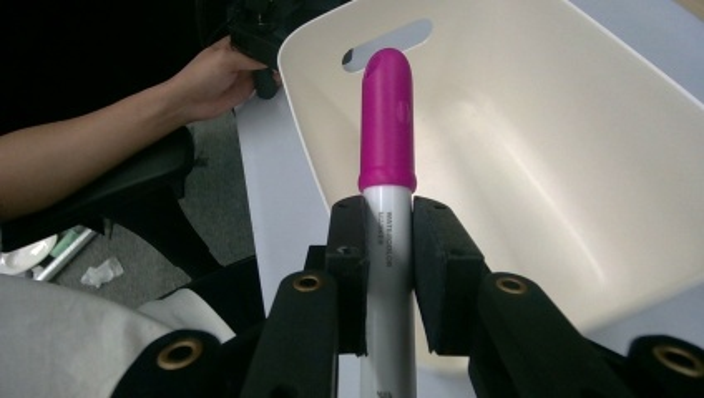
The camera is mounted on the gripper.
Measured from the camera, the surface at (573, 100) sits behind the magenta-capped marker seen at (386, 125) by 13.9 centimetres.
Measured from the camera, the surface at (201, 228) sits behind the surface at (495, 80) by 92.3 centimetres.
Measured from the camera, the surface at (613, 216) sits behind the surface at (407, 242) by 15.6 centimetres.
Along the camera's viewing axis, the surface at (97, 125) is 37.7 centimetres out.
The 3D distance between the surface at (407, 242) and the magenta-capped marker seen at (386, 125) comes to 3.8 centimetres.
